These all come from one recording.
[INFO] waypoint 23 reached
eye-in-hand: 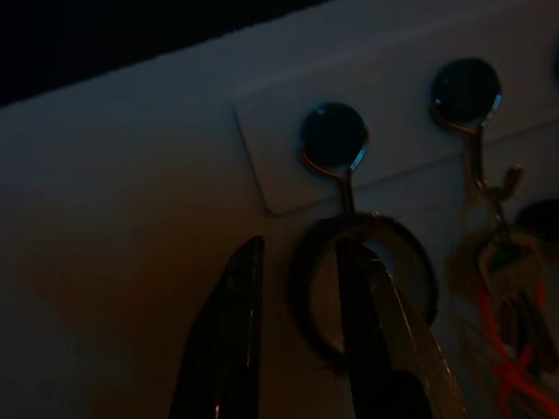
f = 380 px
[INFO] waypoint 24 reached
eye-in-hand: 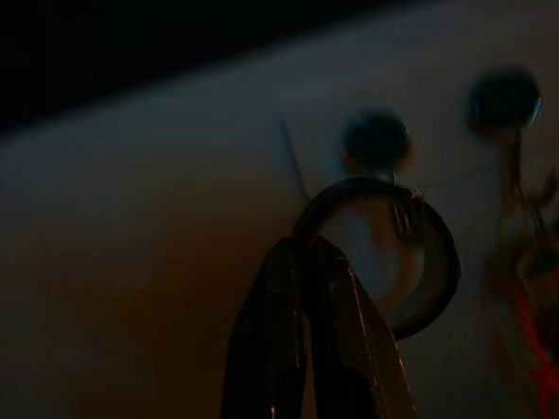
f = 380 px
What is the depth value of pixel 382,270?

approx. 0.117 meters

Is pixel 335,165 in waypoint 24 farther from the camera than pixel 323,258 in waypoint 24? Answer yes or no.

yes

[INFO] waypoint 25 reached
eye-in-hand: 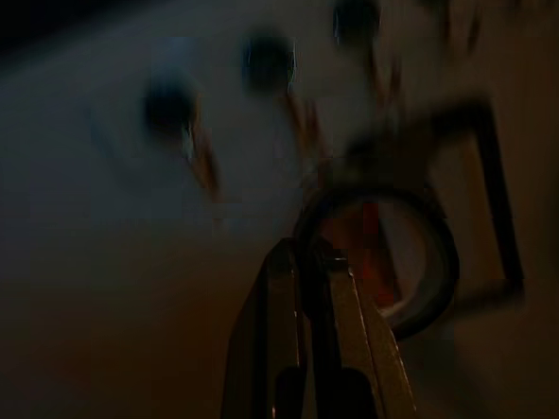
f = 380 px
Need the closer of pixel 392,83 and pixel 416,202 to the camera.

pixel 416,202

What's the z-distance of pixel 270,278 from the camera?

approx. 0.087 meters

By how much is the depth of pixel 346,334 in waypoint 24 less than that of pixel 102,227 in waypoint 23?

0.040 meters

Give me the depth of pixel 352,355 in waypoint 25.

approx. 0.070 meters

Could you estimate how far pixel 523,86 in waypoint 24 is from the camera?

approx. 0.120 meters

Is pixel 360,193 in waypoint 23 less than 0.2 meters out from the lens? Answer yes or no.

yes

